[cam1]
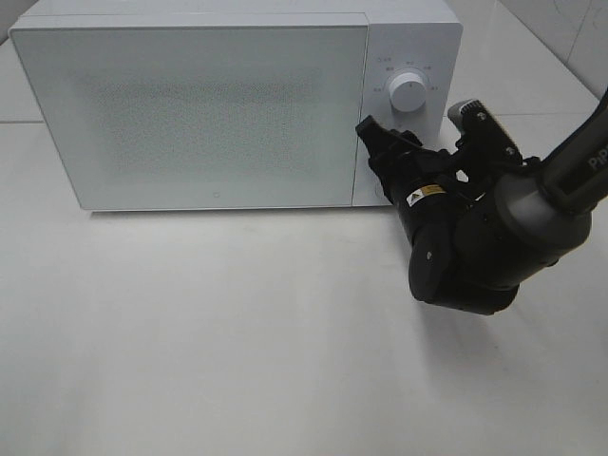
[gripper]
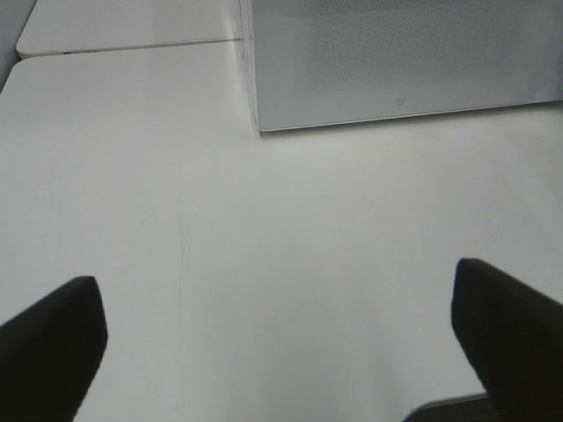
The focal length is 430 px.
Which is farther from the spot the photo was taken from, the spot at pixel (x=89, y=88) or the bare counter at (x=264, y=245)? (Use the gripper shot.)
spot at pixel (x=89, y=88)
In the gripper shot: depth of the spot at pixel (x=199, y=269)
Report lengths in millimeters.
416
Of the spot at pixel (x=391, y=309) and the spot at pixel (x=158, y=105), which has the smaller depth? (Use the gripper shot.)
spot at pixel (x=391, y=309)
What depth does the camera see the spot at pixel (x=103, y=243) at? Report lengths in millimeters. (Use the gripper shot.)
437
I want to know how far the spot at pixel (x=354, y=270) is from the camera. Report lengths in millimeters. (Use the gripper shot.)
413
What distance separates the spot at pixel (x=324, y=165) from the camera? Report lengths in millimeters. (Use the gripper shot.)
504
